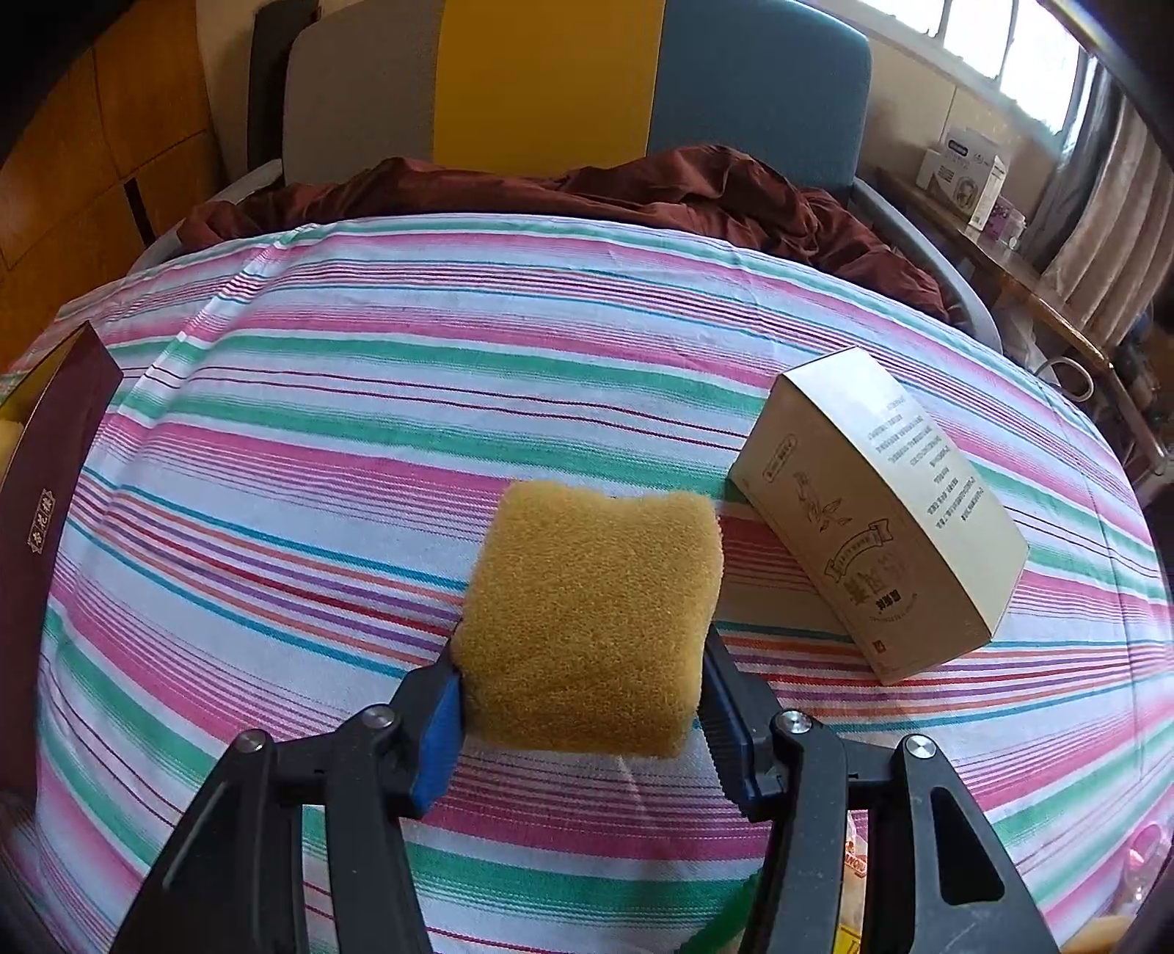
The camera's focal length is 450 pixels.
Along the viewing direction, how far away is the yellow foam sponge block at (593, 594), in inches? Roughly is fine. 4 inches
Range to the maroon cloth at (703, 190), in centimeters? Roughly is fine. 34 centimeters
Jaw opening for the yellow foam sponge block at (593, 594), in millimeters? 52 millimeters
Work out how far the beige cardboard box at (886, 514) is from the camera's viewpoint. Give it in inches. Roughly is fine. 4 inches
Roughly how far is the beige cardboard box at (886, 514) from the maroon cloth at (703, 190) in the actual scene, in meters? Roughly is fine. 0.39 meters
